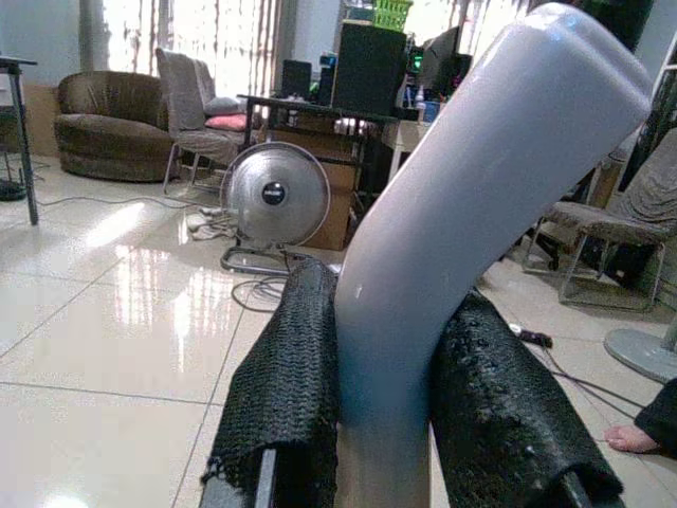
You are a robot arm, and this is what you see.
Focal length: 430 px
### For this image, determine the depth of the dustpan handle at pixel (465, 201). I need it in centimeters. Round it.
7 centimeters

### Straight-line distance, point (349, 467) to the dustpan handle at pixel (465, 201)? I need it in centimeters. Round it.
5 centimeters

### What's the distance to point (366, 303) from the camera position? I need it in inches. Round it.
3 inches

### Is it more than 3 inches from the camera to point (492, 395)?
no

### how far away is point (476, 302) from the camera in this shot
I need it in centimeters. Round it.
8 centimeters

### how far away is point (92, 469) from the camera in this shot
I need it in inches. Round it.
31 inches

